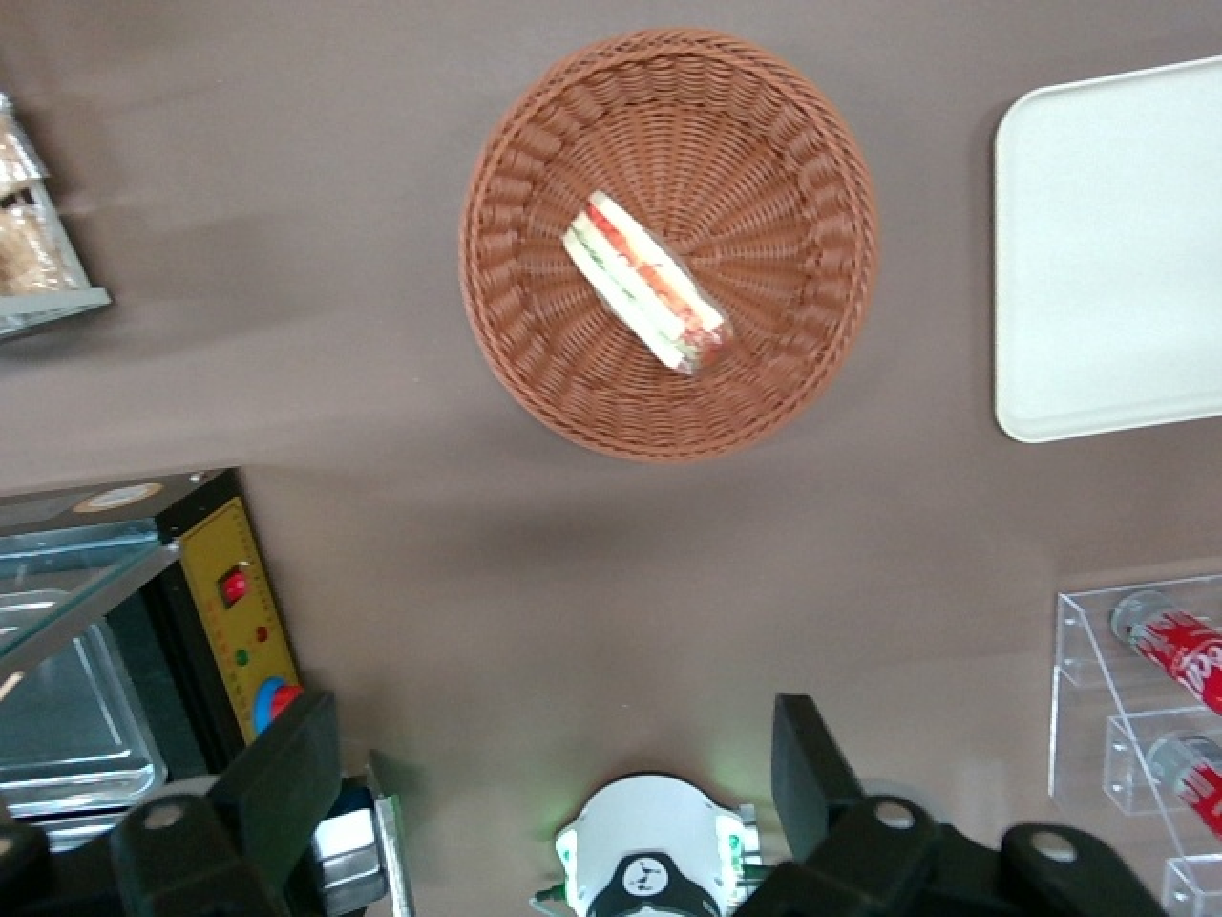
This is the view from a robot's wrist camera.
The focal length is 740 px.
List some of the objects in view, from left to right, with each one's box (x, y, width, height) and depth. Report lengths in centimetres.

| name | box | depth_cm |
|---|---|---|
| gray metal rack | [0, 180, 113, 160] | 53.3 |
| brown wicker basket | [460, 29, 416, 433] | 53.5 |
| white tray | [995, 57, 227, 384] | 55.0 |
| clear acrylic rack | [1050, 575, 172, 342] | 69.4 |
| red soda bottle | [1111, 590, 111, 124] | 58.1 |

